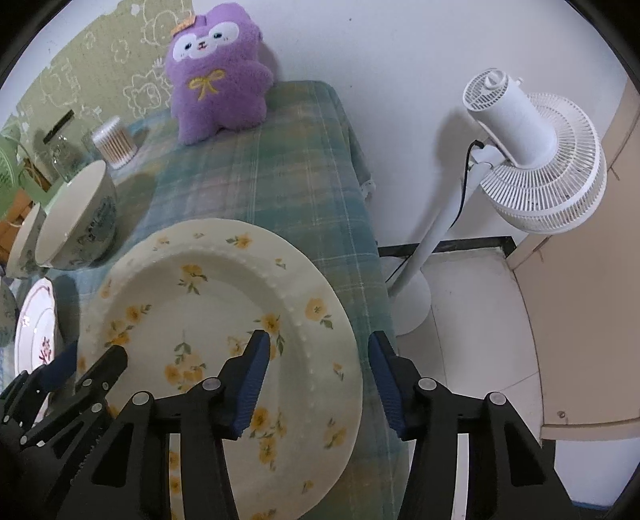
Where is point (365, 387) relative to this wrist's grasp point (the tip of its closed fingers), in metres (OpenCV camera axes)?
(0.027, 0.031, 0.006)

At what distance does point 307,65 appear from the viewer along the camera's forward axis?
11.66 inches

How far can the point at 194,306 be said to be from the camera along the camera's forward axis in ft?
0.503

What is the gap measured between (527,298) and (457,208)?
0.826 m

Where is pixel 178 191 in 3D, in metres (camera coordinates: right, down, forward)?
(-0.146, -0.086, 0.218)

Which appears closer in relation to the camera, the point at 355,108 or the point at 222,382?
the point at 222,382

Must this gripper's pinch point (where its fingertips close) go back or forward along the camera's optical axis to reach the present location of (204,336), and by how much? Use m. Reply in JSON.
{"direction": "forward", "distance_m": 0.020}

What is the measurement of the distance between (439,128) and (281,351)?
0.541 metres

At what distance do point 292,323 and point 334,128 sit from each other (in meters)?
0.224

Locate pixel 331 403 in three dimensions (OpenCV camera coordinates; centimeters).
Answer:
(0.6, 6.1, 10.5)

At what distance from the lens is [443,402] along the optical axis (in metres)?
0.065

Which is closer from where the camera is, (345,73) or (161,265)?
(161,265)

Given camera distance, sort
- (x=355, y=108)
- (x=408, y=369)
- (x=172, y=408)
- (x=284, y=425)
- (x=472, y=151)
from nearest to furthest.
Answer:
(x=172, y=408)
(x=408, y=369)
(x=284, y=425)
(x=472, y=151)
(x=355, y=108)

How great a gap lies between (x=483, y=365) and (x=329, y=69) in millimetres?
1059

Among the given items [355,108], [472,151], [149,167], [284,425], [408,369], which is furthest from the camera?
[355,108]

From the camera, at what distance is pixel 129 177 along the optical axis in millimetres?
248

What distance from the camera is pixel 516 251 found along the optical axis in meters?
0.850

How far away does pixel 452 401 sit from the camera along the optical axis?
0.217ft

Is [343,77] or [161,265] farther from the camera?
[343,77]

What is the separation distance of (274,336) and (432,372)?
863 mm

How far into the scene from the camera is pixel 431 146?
0.469 m

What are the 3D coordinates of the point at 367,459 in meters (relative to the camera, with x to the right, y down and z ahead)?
(0.030, 0.111, 0.115)

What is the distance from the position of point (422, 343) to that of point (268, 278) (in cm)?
86.1

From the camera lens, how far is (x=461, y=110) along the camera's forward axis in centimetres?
36.9

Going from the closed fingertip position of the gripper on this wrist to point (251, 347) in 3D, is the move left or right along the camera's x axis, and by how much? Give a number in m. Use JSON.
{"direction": "left", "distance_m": 0.029}

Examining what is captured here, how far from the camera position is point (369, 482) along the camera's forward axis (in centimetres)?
10.8

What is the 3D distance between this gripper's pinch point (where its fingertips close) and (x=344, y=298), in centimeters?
4.1
